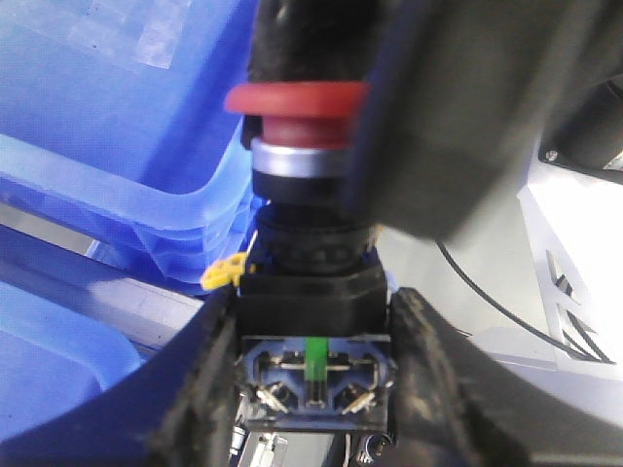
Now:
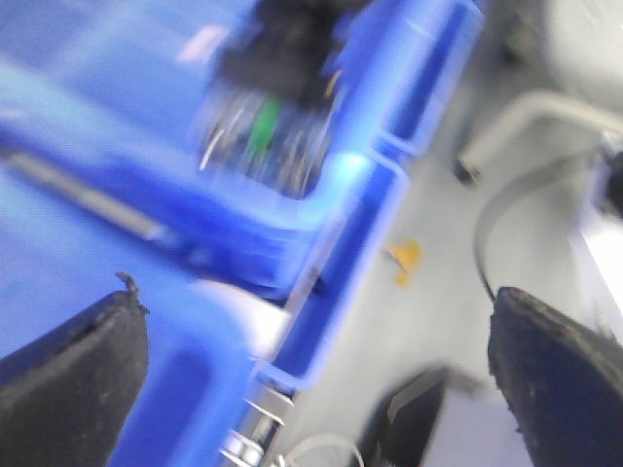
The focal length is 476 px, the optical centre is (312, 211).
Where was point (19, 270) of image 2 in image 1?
out of view
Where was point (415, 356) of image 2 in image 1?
hidden
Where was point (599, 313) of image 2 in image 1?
[552, 263]
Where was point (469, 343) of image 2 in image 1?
[442, 300]
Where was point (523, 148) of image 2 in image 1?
hidden
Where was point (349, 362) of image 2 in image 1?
hidden
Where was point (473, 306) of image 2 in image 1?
[443, 263]
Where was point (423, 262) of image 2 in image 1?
hidden
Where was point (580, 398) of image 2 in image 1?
on the gripper
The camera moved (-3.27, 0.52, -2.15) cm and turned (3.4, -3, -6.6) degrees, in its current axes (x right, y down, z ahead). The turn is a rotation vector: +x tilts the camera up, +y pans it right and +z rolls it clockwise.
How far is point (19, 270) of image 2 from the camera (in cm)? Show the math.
In image 1: out of view, so can't triangulate
Estimated depth ≈ 34.0 cm
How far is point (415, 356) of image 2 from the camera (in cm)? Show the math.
In image 1: hidden, so can't triangulate
Estimated depth ≈ 111.4 cm
